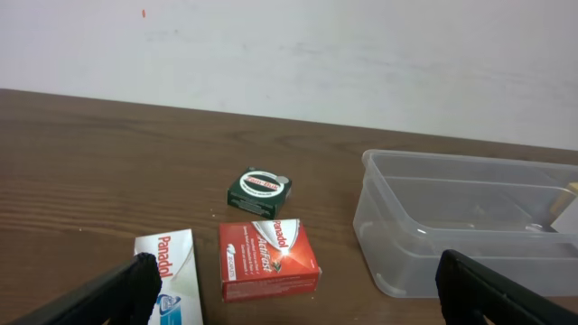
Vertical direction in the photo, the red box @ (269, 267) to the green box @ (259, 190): up.
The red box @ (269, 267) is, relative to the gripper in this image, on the left.
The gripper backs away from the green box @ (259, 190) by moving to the right.
